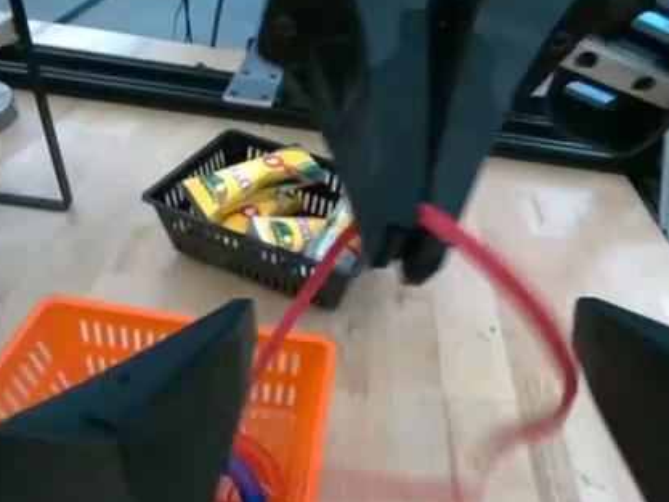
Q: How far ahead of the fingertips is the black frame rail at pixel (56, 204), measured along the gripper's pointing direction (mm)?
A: 299 mm
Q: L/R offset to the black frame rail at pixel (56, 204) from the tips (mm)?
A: 260 mm left
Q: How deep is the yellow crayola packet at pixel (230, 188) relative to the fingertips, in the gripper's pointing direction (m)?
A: 0.250 m
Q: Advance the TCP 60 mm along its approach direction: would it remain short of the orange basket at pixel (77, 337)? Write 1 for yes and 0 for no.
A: 1
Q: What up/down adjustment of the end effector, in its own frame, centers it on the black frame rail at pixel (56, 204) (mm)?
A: 71 mm down
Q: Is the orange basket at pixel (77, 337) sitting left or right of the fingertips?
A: left
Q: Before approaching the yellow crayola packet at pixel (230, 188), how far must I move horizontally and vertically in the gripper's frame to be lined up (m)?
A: 0.104 m left / 0.044 m down
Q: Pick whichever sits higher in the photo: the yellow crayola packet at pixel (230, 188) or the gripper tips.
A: the yellow crayola packet at pixel (230, 188)
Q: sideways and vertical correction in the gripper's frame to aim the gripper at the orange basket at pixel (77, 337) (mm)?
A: 166 mm left / 97 mm down
